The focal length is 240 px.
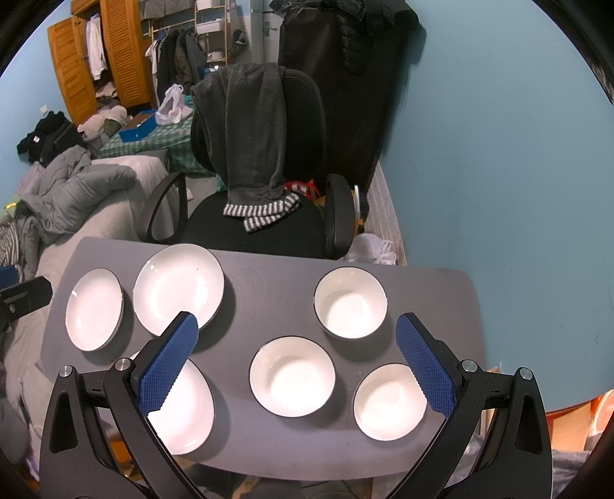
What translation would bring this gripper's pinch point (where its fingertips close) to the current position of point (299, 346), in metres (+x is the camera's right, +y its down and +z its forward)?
(0.002, 0.093, 0.170)

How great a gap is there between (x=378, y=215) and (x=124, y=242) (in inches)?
39.66

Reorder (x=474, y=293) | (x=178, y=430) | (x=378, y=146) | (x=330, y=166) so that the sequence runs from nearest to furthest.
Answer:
(x=178, y=430), (x=474, y=293), (x=378, y=146), (x=330, y=166)

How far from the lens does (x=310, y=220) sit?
758 mm

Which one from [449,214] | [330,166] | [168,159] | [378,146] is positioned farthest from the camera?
[168,159]

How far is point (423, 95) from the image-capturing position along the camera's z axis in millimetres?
553

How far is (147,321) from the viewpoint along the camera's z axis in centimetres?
31.4

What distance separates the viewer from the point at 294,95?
582 millimetres

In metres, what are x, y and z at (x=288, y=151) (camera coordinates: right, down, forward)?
(-0.028, -0.311, 0.710)

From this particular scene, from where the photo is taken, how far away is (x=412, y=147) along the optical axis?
69.5 centimetres

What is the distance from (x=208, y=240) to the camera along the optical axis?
705 millimetres

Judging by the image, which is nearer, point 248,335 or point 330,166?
point 248,335

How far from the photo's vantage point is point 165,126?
1.325 meters

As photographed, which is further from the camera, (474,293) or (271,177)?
(271,177)

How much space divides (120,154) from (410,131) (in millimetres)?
1793

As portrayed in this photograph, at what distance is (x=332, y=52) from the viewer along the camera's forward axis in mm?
628

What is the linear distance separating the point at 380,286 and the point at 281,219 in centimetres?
47.9

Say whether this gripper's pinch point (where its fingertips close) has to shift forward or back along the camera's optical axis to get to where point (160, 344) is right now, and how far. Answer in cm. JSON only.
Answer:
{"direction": "back", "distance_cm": 5.5}

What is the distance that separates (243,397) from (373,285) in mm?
261

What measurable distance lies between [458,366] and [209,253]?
379mm

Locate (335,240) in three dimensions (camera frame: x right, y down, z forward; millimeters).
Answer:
(89, -21, 531)

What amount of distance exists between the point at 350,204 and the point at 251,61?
2.071 metres

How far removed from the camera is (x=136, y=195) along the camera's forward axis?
90.6cm

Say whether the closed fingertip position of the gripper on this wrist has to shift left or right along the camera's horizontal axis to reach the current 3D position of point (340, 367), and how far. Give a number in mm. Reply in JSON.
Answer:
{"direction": "right", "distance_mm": 65}

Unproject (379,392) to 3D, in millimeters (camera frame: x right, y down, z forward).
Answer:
(125, 216, 295)

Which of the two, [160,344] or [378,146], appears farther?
[378,146]

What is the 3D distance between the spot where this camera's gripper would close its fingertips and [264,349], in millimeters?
184
